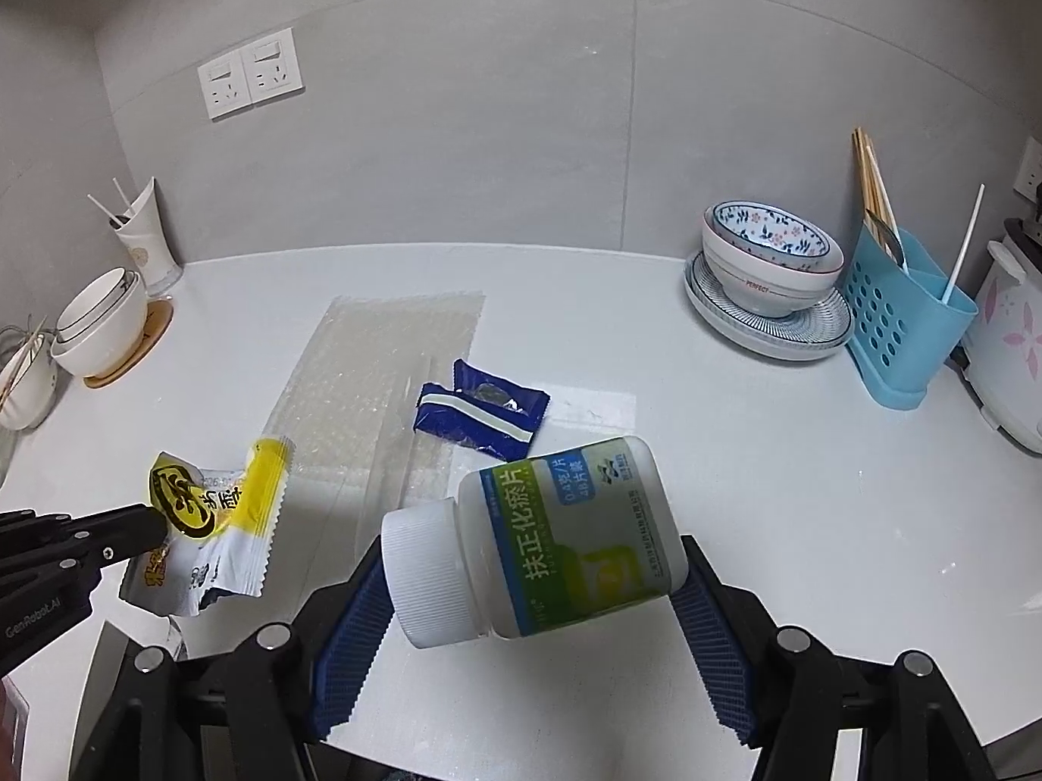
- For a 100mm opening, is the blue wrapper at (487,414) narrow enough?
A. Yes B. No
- A
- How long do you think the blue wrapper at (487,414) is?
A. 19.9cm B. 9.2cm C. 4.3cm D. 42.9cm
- B
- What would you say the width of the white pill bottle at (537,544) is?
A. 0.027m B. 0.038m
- B
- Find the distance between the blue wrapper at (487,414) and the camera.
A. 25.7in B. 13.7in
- B
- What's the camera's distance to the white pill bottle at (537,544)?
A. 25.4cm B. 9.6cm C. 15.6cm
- B
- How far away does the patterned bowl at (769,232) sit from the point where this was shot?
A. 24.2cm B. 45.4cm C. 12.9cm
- B
